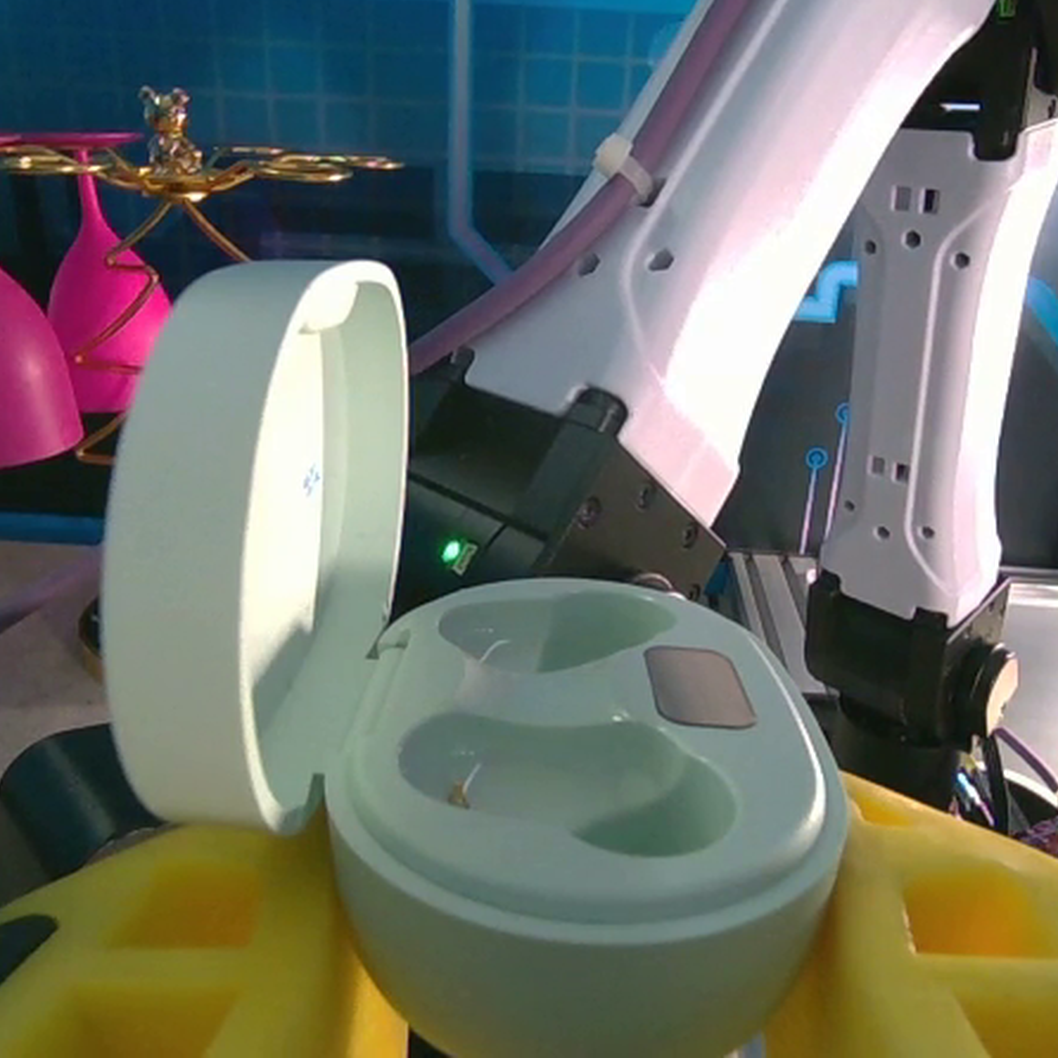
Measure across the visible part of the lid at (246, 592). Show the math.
Real size ≈ 4.0 cm
Edges: (222, 823), (281, 261)
Apparent size = √((281 - 222)² + (823 - 261)²) = 565 px
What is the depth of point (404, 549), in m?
0.203
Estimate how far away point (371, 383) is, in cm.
9.7
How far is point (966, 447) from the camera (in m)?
0.357
